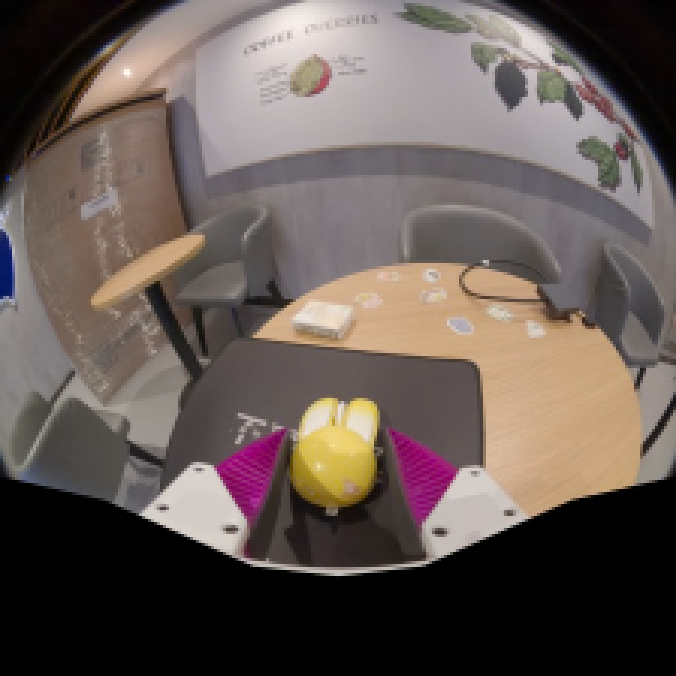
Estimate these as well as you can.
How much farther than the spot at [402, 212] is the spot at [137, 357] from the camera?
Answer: 0.32 m
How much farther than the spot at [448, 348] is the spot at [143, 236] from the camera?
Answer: 1.00 m
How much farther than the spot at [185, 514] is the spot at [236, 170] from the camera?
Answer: 1.23 m
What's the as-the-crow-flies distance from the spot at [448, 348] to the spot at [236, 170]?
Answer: 1.63 m
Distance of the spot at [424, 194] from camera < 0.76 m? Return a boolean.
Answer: false
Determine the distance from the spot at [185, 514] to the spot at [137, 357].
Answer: 2.06 m
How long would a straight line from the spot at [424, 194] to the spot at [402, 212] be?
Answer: 0.15 m
